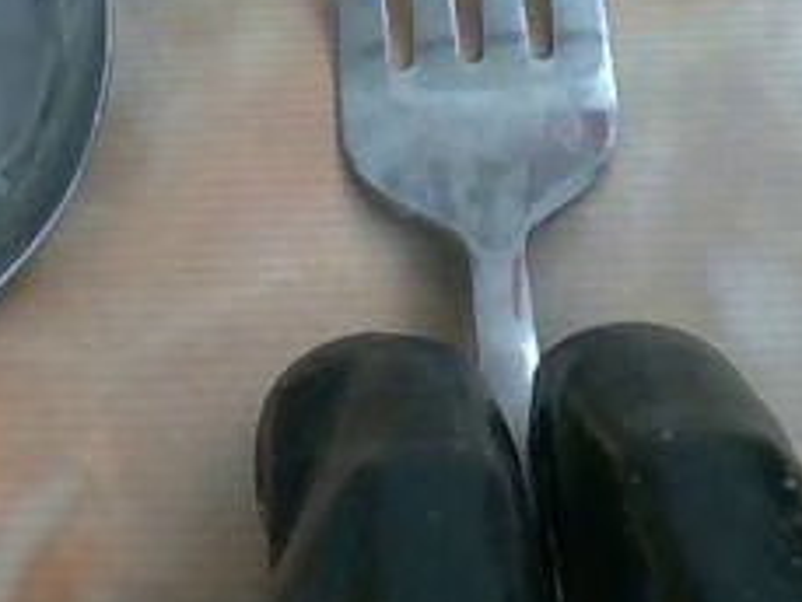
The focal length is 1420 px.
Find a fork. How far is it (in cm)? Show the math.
Pixel: (481, 145)
Edge pixels: (337, 58), (610, 54)
Apparent span = sqrt((610 - 337)^2 + (58 - 54)^2) = 273 px
Physical span ≈ 2.3 cm
Distance from the camera = focal length * physical span / apparent span = 1420 * 2.3 / 273 = 12.0 cm
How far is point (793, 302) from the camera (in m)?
0.110
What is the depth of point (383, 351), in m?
0.107
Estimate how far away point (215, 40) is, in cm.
12.9
